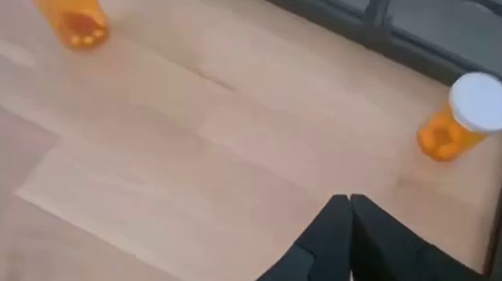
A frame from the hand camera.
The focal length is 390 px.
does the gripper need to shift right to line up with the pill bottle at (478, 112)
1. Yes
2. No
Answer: 1
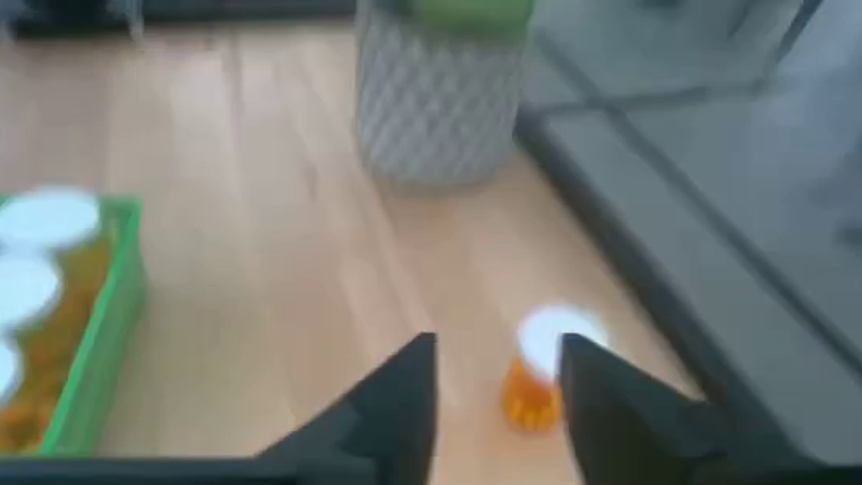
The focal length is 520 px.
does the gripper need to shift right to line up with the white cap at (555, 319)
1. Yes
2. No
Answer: 1
